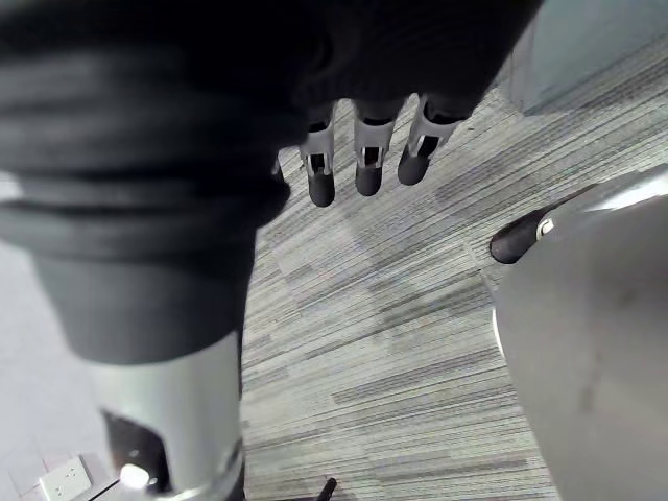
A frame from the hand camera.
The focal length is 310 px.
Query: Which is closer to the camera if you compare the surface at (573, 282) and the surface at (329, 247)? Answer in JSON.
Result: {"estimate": "surface at (573, 282)"}
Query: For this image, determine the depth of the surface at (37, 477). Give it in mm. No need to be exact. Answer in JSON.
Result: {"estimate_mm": 740}
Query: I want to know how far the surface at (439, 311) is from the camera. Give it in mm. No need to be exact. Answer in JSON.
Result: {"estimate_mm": 628}
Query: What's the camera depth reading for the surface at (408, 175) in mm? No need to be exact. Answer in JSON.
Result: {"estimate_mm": 167}
